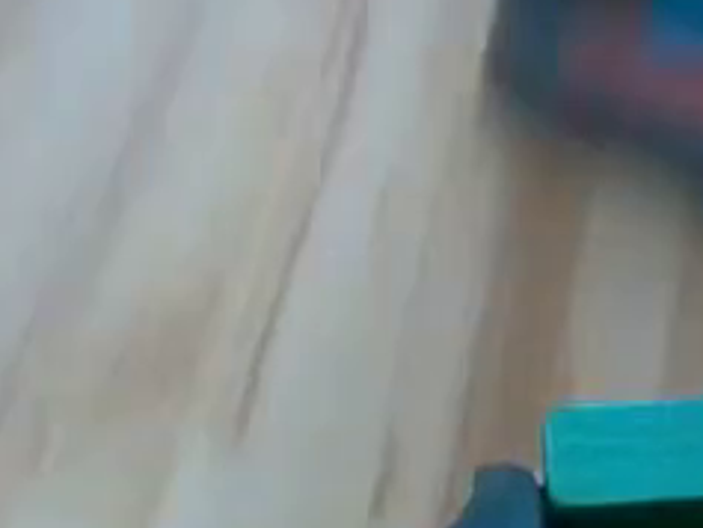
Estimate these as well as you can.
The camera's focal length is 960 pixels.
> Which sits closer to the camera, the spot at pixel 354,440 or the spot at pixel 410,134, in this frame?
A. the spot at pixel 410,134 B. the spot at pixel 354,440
B
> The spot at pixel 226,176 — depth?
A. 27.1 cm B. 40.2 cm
B
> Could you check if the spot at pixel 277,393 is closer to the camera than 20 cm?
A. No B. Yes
A
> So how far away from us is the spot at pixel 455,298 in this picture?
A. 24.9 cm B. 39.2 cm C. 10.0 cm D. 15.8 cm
B
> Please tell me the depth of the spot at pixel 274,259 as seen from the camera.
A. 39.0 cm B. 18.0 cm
A
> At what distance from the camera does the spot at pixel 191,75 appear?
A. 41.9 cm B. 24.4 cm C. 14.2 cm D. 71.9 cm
A
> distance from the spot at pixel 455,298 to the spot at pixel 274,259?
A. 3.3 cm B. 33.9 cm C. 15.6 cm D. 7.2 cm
D
